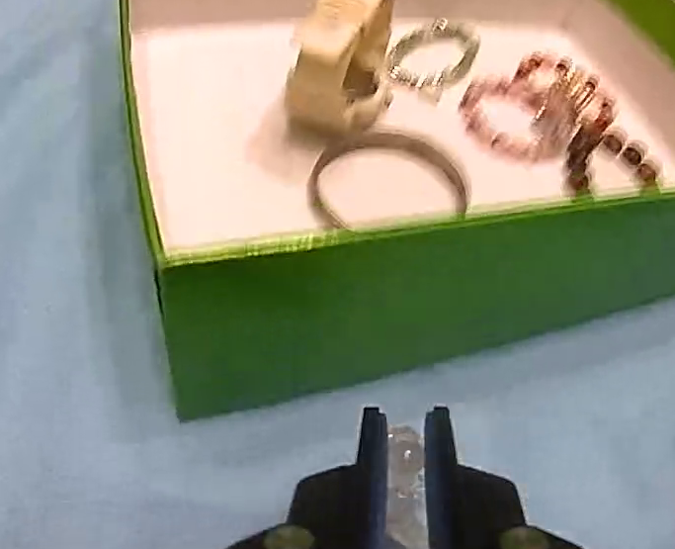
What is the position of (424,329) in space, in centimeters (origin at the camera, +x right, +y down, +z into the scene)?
(2.4, 1.5, 16.4)

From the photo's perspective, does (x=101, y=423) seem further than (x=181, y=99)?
No

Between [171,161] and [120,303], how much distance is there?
6.5cm

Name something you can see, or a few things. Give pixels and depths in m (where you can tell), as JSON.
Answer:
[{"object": "green box", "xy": [453, 295], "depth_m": 0.152}, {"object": "clear bead bracelet", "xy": [407, 485]}, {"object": "blue cloth", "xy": [6, 335], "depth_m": 0.166}]

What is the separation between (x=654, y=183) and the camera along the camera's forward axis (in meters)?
0.26

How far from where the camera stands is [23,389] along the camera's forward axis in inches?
6.21

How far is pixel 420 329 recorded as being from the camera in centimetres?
16.3

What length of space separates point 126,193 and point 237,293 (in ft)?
0.36

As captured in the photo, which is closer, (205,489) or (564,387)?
(205,489)

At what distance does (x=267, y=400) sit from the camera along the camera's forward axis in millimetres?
168

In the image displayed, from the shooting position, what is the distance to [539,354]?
198 millimetres

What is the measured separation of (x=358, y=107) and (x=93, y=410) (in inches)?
5.96

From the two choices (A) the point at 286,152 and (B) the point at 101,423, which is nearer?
(B) the point at 101,423

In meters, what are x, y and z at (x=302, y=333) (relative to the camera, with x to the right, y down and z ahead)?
(-0.008, 0.014, 0.143)

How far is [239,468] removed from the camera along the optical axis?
15.8 centimetres

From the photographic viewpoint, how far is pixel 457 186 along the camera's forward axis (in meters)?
0.24

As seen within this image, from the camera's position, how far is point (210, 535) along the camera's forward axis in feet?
0.48
